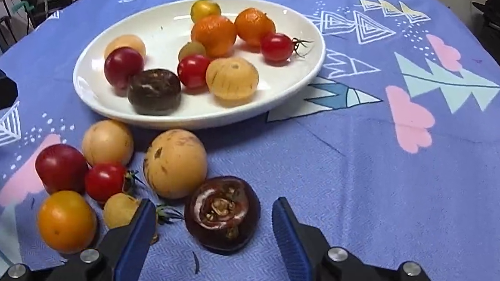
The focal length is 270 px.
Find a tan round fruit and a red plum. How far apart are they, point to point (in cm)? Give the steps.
Tan round fruit: at (174, 164), depth ≈ 14.5 cm
Red plum: at (60, 167), depth ≈ 15.4 cm
Gap in the image plane ≈ 8.1 cm
Depth gap = 15.4 - 14.5 = 0.9 cm
Total distance = √(gap in the image plane² + depth gap²) = √(8.1² + 0.9²) = 8.1 cm
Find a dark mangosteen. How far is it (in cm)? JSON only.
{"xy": [222, 213], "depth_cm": 13.6}
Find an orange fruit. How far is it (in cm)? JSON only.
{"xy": [66, 221], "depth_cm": 12.9}
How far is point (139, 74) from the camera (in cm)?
21.2
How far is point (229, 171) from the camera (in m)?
0.175
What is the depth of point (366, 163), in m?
0.164
